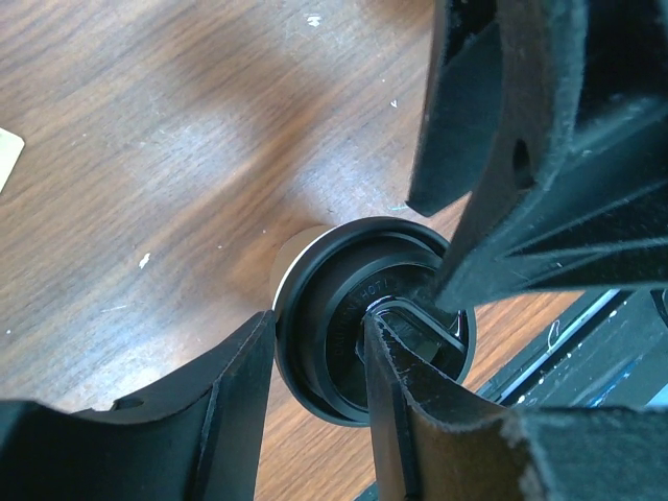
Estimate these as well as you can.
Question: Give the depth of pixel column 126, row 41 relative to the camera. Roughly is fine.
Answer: 20 cm.

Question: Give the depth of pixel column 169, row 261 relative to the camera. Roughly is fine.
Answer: 23 cm.

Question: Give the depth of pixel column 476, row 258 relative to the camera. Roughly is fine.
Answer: 10 cm.

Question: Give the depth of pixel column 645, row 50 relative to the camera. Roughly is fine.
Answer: 5 cm.

